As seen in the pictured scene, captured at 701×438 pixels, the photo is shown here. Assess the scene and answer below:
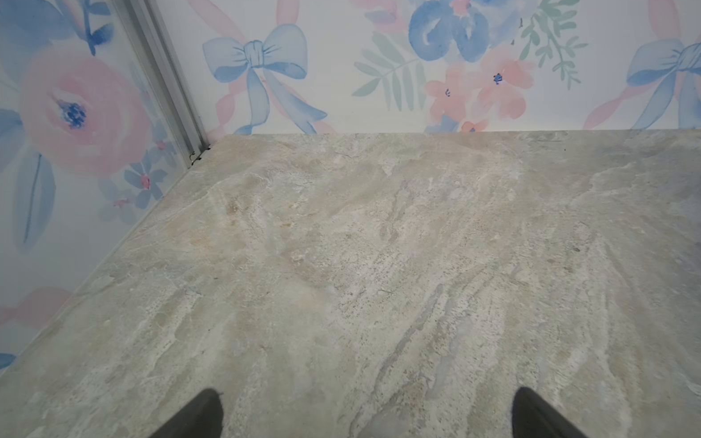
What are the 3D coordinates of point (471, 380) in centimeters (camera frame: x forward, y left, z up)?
(17.4, -7.4, -9.2)

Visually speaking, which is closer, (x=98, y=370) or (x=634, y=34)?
(x=98, y=370)

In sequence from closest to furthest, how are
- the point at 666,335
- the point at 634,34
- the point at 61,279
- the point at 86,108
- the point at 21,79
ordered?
the point at 666,335 < the point at 21,79 < the point at 61,279 < the point at 86,108 < the point at 634,34

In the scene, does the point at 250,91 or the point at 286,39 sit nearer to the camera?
the point at 286,39

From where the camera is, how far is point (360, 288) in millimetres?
235

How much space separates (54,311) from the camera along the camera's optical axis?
0.298 m

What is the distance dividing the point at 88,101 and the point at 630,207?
56.4 centimetres

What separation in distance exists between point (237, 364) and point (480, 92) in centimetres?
42.8

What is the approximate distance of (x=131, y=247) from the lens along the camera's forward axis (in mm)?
296

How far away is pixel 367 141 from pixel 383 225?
16.9 centimetres

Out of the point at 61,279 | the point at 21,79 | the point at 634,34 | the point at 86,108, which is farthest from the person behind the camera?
the point at 634,34

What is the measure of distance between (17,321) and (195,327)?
17.6 centimetres

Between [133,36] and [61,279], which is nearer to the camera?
[61,279]

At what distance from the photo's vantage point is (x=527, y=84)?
408mm

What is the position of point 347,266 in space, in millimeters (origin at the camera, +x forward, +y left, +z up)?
(253, 2, -38)

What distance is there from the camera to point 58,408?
0.190 m

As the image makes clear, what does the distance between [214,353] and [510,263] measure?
232 millimetres

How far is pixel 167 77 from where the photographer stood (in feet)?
1.419

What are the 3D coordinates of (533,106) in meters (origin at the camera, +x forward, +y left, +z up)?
(0.422, -0.266, 0.153)

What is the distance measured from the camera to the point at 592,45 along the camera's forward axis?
0.375 m

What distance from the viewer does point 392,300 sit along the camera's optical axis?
0.223 metres

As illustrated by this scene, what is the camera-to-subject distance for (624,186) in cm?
29.5

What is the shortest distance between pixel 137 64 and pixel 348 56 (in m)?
0.270
